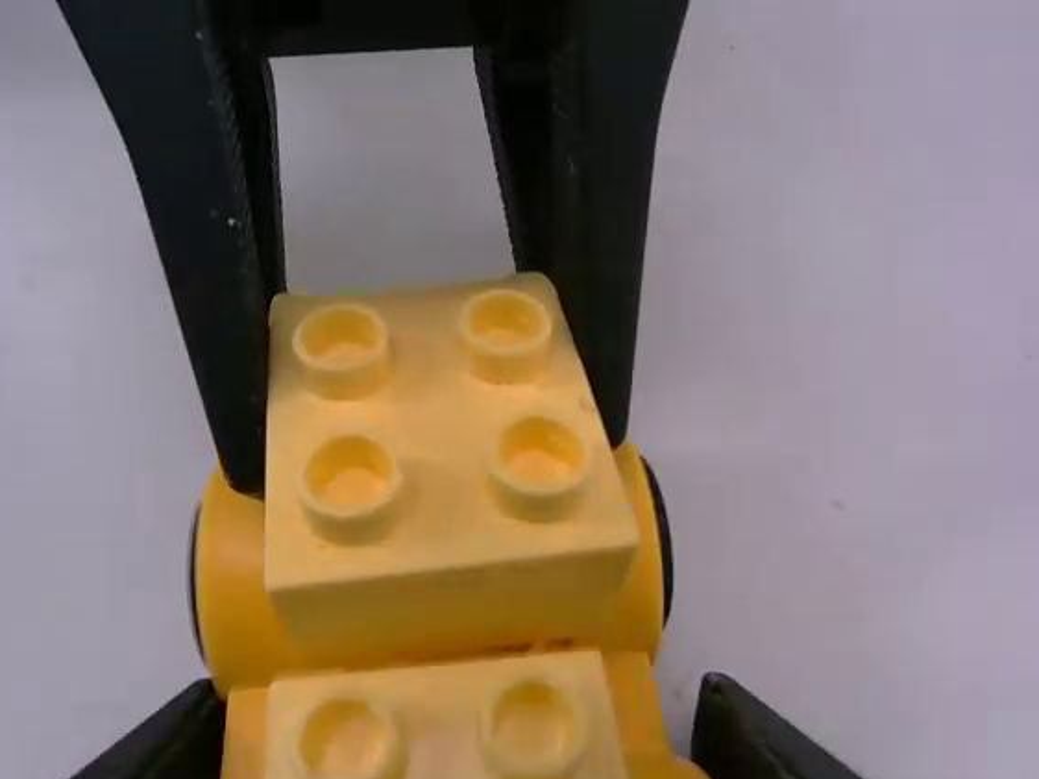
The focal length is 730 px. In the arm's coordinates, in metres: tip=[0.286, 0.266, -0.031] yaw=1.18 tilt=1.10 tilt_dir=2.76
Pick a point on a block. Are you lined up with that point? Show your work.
Block: pixel (474, 772)
Spot straight below the gripper: (462, 718)
Gap right in the picture ~ 0.002 m
Gap up in the picture ~ -0.014 m
Picture right, in the arm's axes = (cos(yaw), sin(yaw)) = (cos(1.18), sin(1.18)) = (0.381, 0.925)
Picture up, in the arm's axes = (-sin(yaw), cos(yaw)) = (-0.925, 0.381)
Move = gap right * picture right + gap up * picture up = 0.002 * (0.381, 0.925) + (-0.014) * (-0.925, 0.381) = (0.014, -0.003) m
New position = tip + move = (0.286, 0.266) + (0.014, -0.003) = (0.300, 0.263) m
Length of the move = sqrt(0.014**2 + (-0.003)**2) = 0.014 m
Lined up (within 0.02 m)? 0.014 < 0.02, so yes
